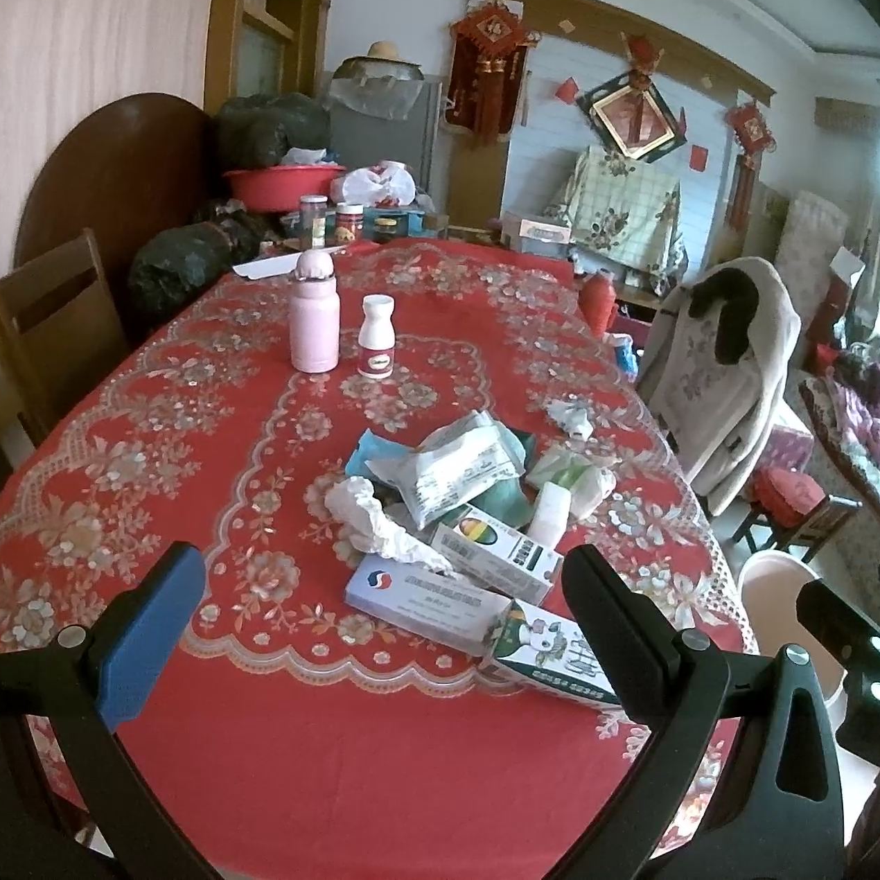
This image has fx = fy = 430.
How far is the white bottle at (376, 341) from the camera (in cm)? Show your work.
True size ≈ 11.3 cm
Opposite edges: (376, 294), (376, 379)
Size in the image = 379 − 294 = 85 px
Depth = focal length × true size ÷ size in the image = 430 × 11.3 ÷ 85 = 57.2 cm
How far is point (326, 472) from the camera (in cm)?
42.3
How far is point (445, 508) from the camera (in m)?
0.345
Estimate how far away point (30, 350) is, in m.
0.643
